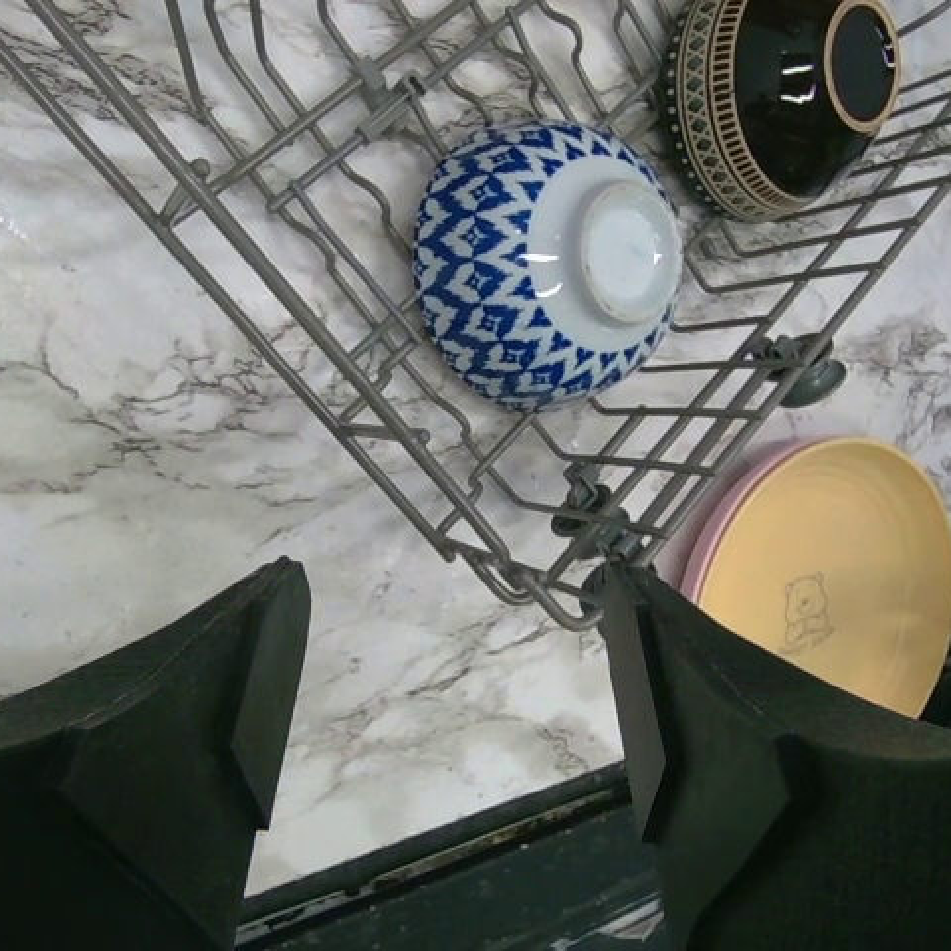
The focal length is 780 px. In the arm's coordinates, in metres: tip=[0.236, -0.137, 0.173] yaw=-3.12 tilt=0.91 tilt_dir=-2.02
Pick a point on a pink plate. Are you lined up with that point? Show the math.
Pink plate: at (710, 535)
Spot straight below the gripper: (250, 501)
Error right in the picture ≈ 0.215 m
Error up in the picture ≈ -0.028 m
Picture right, in the arm's axes = (cos(yaw), sin(yaw)) = (cos(-3.12), sin(-3.12)) = (-1.000, -0.022)
Picture up, in the arm's axes = (-sin(yaw), cos(yaw)) = (0.022, -1.000)
Move = error right × picture right + error up × picture up = 0.215 × (-1.000, -0.022) + (-0.028) × (0.022, -1.000) = (-0.216, 0.023) m
Goal = tip + move = (0.236, -0.137) + (-0.216, 0.023) = (0.020, -0.114) m
Distance to move = √((-0.216)² + 0.023²) = 0.217 m
Lined up (within 0.02 m)? 0.217 ≥ 0.02, so no
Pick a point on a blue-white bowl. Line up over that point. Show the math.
Blue-white bowl: at (547, 256)
Spot straight below the gripper: (250, 501)
Error right in the picture ≈ 0.086 m
Error up in the picture ≈ 0.085 m
Picture right, in the arm's axes = (cos(yaw), sin(yaw)) = (cos(-3.12), sin(-3.12)) = (-1.000, -0.022)
Picture up, in the arm's axes = (-sin(yaw), cos(yaw)) = (0.022, -1.000)
Move = error right × picture right + error up × picture up = 0.086 × (-1.000, -0.022) + 0.085 × (0.022, -1.000) = (-0.084, -0.087) m
Goal = tip + move = (0.236, -0.137) + (-0.084, -0.087) = (0.152, -0.224) m
Distance to move = √((-0.084)² + (-0.087)²) = 0.121 m
Lined up to begin with (within 0.02 m)? 0.121 ≥ 0.02, so no
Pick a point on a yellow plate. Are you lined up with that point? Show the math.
Yellow plate: at (833, 573)
Spot straight below the gripper: (250, 501)
Error right in the picture ≈ 0.321 m
Error up in the picture ≈ -0.059 m
Picture right, in the arm's axes = (cos(yaw), sin(yaw)) = (cos(-3.12), sin(-3.12)) = (-1.000, -0.022)
Picture up, in the arm's axes = (-sin(yaw), cos(yaw)) = (0.022, -1.000)
Move = error right × picture right + error up × picture up = 0.321 × (-1.000, -0.022) + (-0.059) × (0.022, -1.000) = (-0.322, 0.052) m
Goal = tip + move = (0.236, -0.137) + (-0.322, 0.052) = (-0.086, -0.085) m
Distance to move = √((-0.322)² + 0.052²) = 0.326 m
Lined up (within 0.02 m)? 0.326 ≥ 0.02, so no
